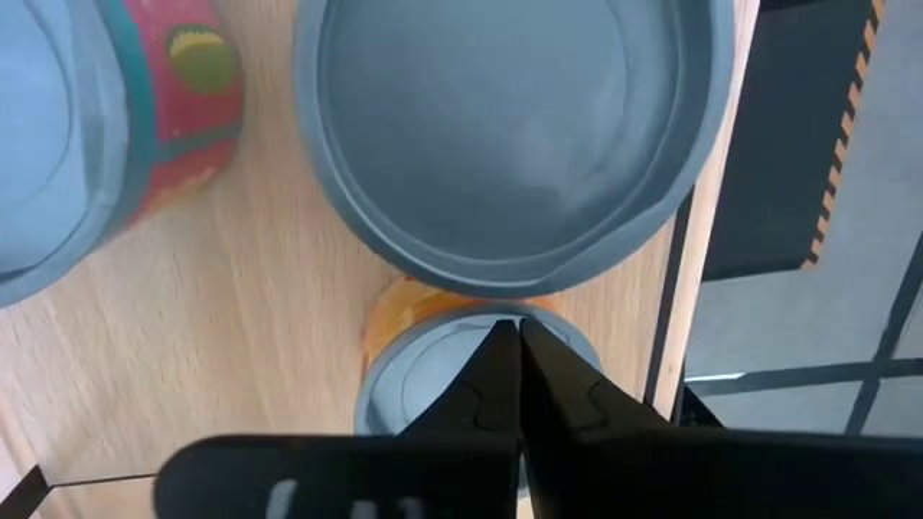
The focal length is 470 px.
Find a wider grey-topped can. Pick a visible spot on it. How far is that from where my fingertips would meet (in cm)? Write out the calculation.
Where the fingertips would meet: at (513, 343), depth ≈ 10.9 cm
Wider grey-topped can: at (505, 131), depth ≈ 7.4 cm
Forward = object depth - fingertip depth = 7.4 - 10.9 = -3.5 cm
Right of the fingertips ≈ -0.5 cm
Down from the fingertips ≈ -3.9 cm
Distance = sqrt(forward^2 + right^2 + down^2) = sqrt((-3.5)^2 + (-0.5)^2 + (-3.9)^2) = 5.3 cm
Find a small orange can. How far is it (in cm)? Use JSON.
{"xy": [434, 378], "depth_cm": 11.4}
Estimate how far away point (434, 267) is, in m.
0.079
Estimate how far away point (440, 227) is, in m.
0.079
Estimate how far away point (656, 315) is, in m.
0.159
